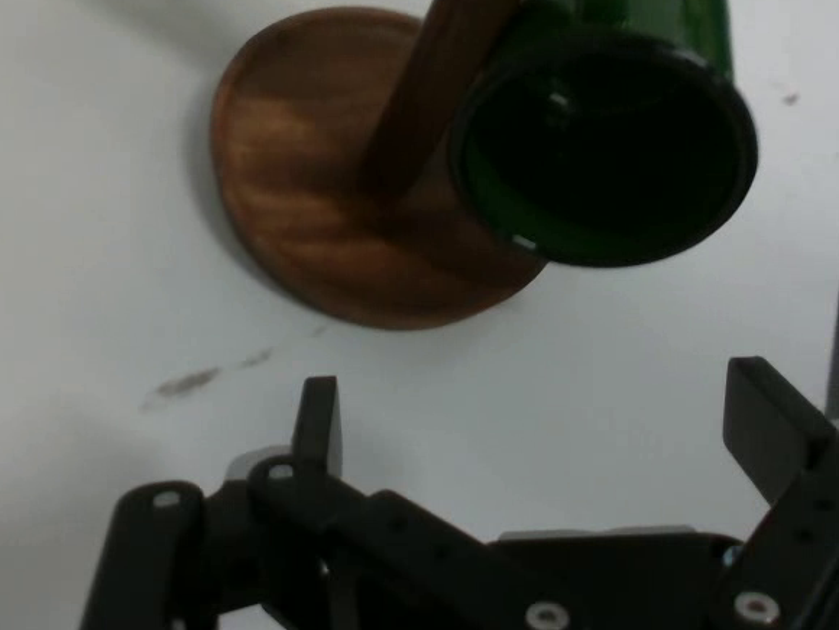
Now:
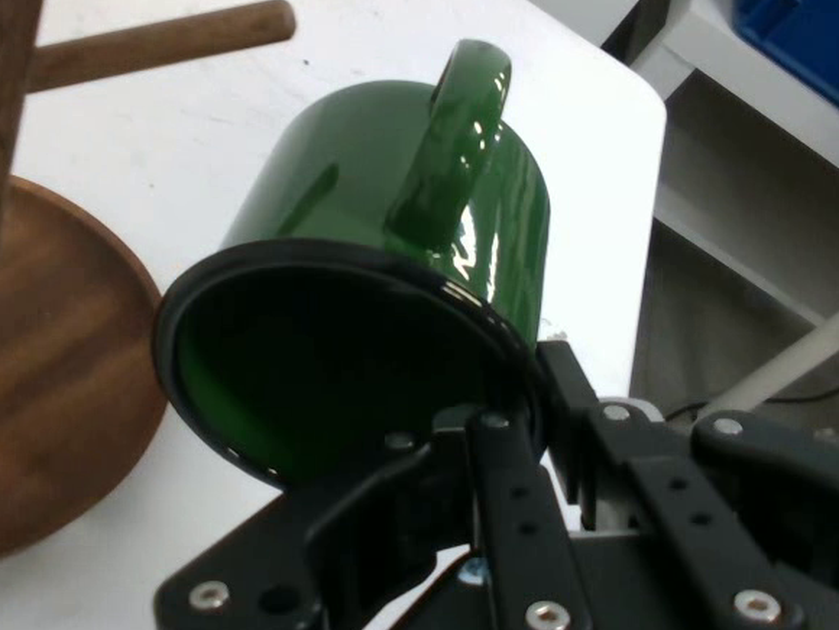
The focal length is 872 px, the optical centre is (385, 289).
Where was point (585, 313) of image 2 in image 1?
[813, 82]
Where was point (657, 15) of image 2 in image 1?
out of view
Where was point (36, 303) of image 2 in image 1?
[357, 58]
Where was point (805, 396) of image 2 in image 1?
out of view
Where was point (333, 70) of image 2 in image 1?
out of view
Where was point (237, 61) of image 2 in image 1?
out of view
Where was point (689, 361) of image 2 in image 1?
out of view
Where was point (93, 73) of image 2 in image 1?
out of view
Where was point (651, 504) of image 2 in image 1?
on the gripper
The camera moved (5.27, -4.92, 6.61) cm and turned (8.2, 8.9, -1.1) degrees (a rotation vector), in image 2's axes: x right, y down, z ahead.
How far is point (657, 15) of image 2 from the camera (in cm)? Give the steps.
Match in image 1: out of view, so can't triangulate
Depth by eye ~ 126.4 cm
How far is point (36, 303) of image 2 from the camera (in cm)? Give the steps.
Match in image 1: (357, 58)
Lens distortion: small
With the camera's turn undone = (357, 58) rotated by (-8.2, -8.9, 1.1) degrees = (225, 183)
Parallax in x = 225 - 36 = 189 px
Pixels from centre = 225 - 385 = -160 px
Depth = (focal length * move right - pixels from centre * move ahead) / parallax = (872 * 5.27 - (-160) * 6.61) / 189 = (4595.44 - (-1057.6)) / 189 = 5653.04 / 189 = 29.9 cm
